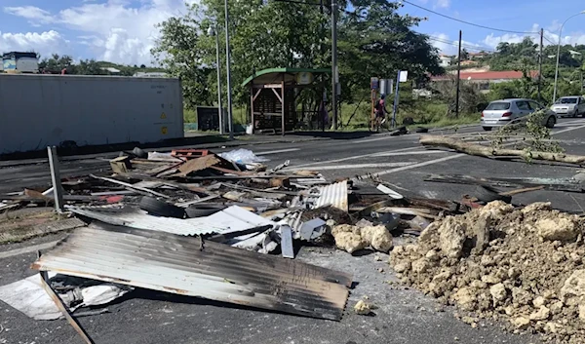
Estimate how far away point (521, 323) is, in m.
3.713
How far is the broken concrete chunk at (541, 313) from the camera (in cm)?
373.0
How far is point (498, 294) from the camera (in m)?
3.984
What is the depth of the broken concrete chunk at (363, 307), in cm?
409.0
